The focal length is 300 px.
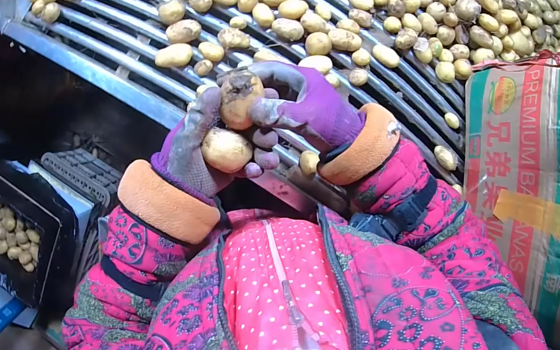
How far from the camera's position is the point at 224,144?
0.884 ft

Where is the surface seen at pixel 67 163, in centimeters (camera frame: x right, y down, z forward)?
(-79.9, -7.8, 93.1)

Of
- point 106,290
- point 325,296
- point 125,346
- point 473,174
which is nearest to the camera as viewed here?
point 325,296

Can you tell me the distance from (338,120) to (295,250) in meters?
0.126

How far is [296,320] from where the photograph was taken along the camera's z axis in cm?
17.4

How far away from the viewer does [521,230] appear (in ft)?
0.993

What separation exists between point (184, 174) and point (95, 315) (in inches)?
6.93

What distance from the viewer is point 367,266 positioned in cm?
21.5

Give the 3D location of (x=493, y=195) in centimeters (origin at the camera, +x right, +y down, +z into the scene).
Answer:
(32.2, 1.7, 36.8)

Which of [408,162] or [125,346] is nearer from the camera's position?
[125,346]

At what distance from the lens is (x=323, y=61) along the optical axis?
0.427 meters

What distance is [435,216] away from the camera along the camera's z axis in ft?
0.981

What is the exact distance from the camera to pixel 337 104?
27.7 centimetres

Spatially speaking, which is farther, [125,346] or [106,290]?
[106,290]

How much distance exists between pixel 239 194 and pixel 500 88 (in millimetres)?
555

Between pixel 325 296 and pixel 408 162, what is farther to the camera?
pixel 408 162

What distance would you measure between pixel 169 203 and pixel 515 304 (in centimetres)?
31.6

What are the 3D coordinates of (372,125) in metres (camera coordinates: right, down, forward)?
(0.087, -0.049, 0.275)

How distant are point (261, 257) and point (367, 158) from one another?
134mm

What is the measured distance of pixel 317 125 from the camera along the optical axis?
0.881 ft

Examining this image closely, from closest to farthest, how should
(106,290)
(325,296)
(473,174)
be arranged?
(325,296) → (106,290) → (473,174)

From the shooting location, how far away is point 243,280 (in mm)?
225

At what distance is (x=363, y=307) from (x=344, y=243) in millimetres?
75
